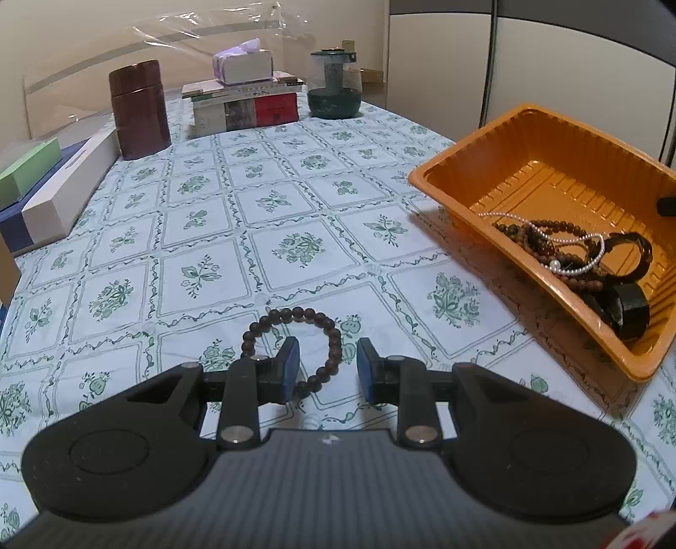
Can you tell how much farther the camera is from pixel (536, 101) than from pixel (265, 172)?
by 530 mm

How far from pixel (486, 39) is pixel (377, 29)?
878 mm

How far is pixel (470, 264) from where the picture was taken?
246 mm, roughly.

how far away is pixel (470, 264) from pixel (265, 172)
Straight line: 281 mm.

How far is pixel (329, 428) from where the picture was taken?
Estimated at 144 mm.

What depth does the camera see pixel (486, 39) at?
Its depth is about 998 mm.

I'd like to know the distance between pixel (329, 428) and pixel (246, 416).
Roughly 92 mm.

